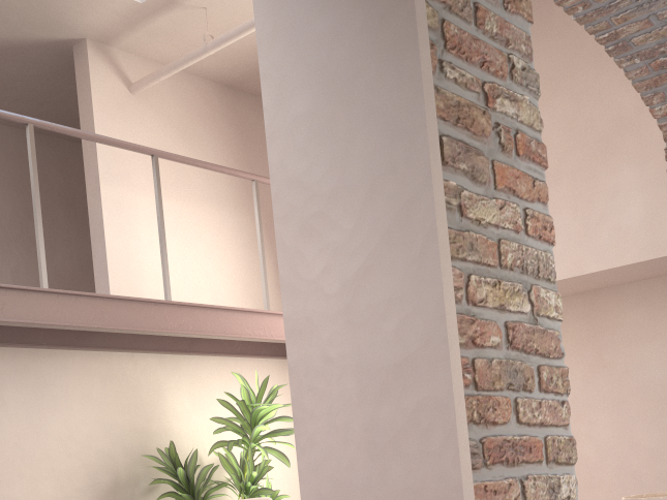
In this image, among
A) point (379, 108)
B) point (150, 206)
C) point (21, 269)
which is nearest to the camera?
point (379, 108)

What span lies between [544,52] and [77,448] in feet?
13.6

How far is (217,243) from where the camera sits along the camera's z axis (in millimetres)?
7571

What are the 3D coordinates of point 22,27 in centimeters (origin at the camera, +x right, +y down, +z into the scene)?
(-209, -145, 687)

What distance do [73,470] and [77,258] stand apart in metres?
3.02

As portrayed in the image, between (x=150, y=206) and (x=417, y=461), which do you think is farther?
(x=150, y=206)

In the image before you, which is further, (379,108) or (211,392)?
(211,392)

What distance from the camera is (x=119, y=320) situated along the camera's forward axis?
5675 millimetres

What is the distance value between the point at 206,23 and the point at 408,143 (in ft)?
18.3

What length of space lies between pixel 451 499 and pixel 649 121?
518 centimetres

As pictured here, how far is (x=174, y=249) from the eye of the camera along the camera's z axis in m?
7.21

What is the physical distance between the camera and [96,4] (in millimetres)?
6671

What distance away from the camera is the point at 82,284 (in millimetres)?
8597

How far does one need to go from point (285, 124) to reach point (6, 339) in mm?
4439

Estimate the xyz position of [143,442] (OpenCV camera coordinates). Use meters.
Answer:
(-1.32, 1.32, 6.43)

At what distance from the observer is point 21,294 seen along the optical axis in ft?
17.2

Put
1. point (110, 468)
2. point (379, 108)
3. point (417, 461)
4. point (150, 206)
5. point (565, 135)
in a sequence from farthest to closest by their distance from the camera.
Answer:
point (150, 206), point (565, 135), point (110, 468), point (379, 108), point (417, 461)

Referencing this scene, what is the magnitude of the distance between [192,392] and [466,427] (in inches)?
215

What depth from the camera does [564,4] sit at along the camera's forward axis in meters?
3.19

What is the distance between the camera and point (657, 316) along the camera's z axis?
671cm

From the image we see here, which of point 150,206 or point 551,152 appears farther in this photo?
point 150,206

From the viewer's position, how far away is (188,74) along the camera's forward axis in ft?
25.5

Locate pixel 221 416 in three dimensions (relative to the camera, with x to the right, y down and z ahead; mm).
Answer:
(-848, 1248, 7028)
